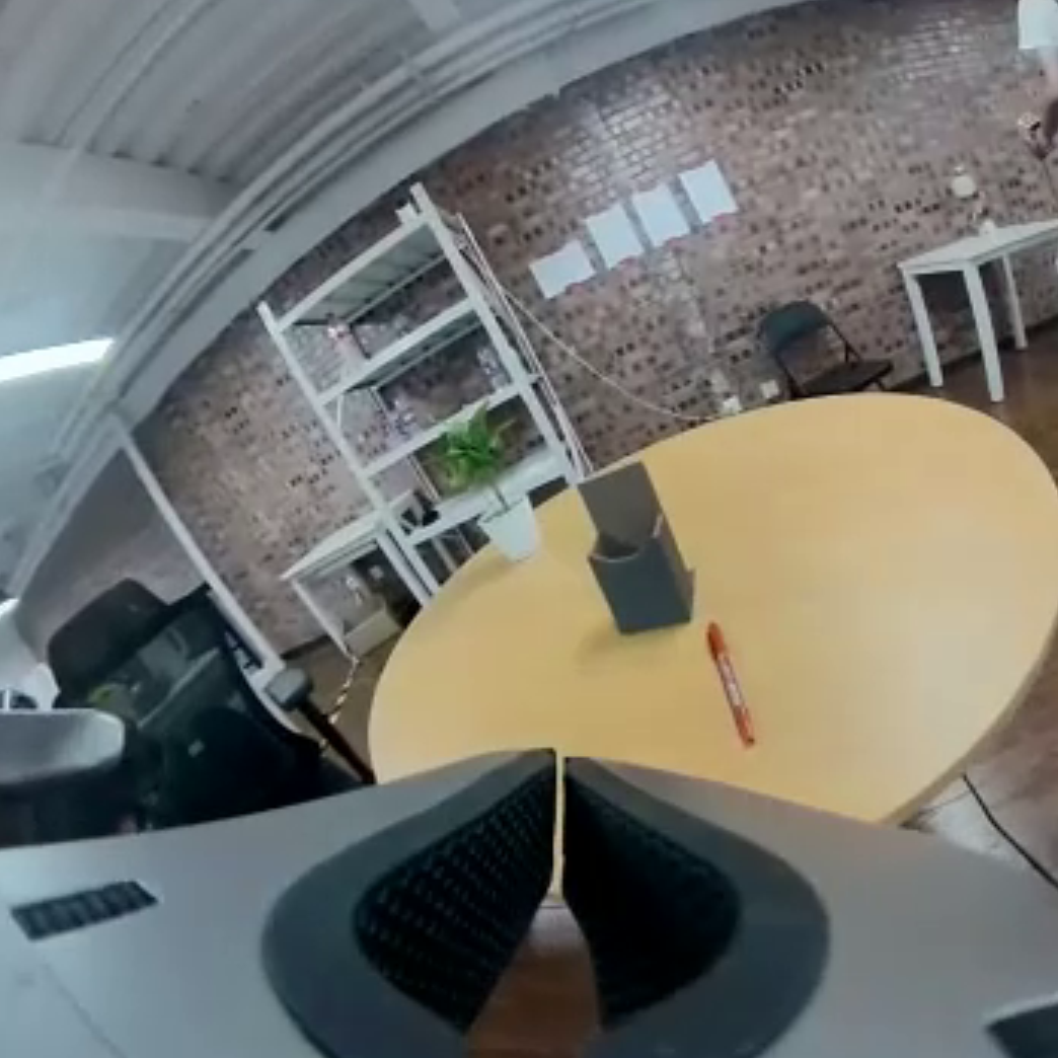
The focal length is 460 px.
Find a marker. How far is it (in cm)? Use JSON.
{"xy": [731, 685], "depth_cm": 35.4}
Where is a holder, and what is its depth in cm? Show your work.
Position in the image: (639, 560)
Opposite edges: (600, 472), (663, 627)
Span in the image = √((663 - 600)² + (627 - 472)²) = 167 px
True span ≈ 17.8 cm
Depth = focal length · true span / span in the image = 460 · 17.8 / 167 = 49.0 cm
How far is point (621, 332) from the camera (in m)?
2.32
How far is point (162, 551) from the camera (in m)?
3.12
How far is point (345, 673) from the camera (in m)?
2.68
